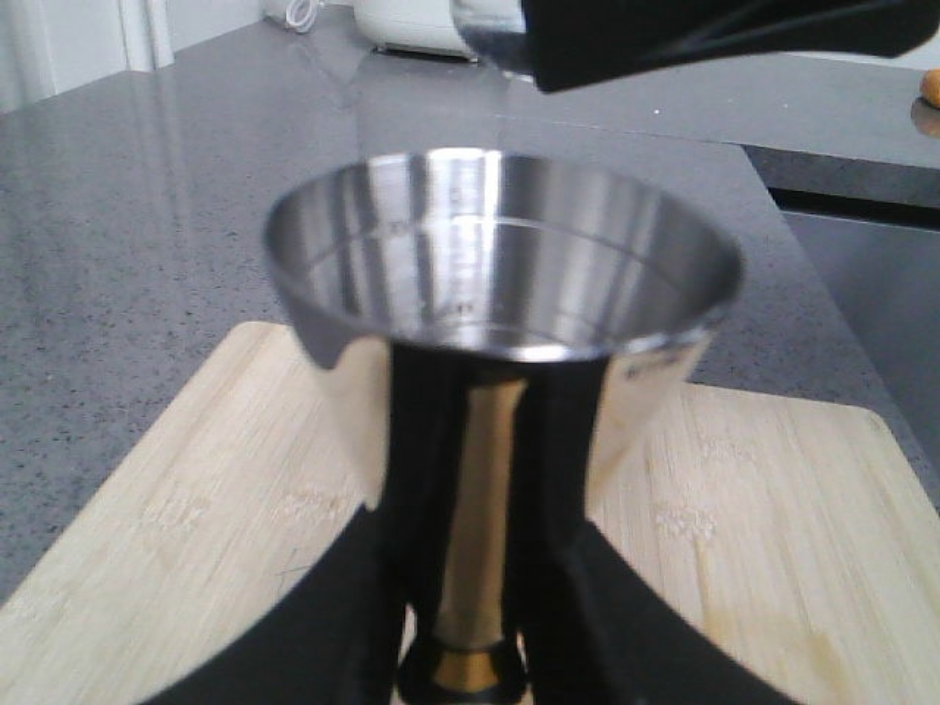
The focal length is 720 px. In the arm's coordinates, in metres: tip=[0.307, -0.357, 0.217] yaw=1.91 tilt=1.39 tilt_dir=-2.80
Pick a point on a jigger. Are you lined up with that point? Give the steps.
Jigger: pixel (501, 312)
Where the gripper would land if it went straight down: (468, 529)
Gap right in the picture ≈ 0.002 m
Gap up in the picture ≈ -0.001 m
Picture right, in the arm's axes = (cos(yaw), sin(yaw)) = (cos(1.91), sin(1.91)) = (-0.333, 0.943)
Picture up, in the arm's axes = (-sin(yaw), cos(yaw)) = (-0.943, -0.333)
Move = gap right * picture right + gap up * picture up = 0.002 * (-0.333, 0.943) + (-0.001) * (-0.943, -0.333) = (0.000, 0.002) m
New position = tip + move = (0.307, -0.357) + (0.000, 0.002) = (0.307, -0.355) m
Distance to move = sqrt(0.000^2 + 0.002^2) = 0.002 m
Lined up (within 0.02 m)? 0.002 < 0.02, so yes
